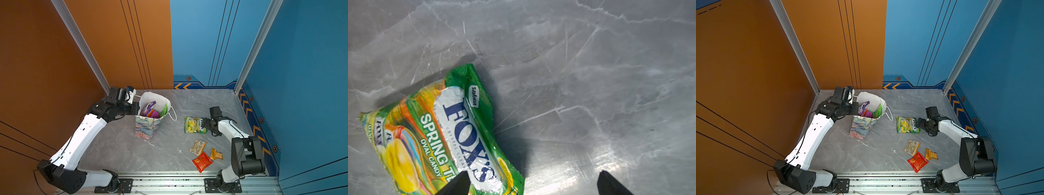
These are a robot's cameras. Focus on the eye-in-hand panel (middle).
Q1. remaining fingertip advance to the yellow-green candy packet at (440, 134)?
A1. About 3.8 centimetres, forward only.

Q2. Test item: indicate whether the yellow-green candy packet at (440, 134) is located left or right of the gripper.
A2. I'm going with left.

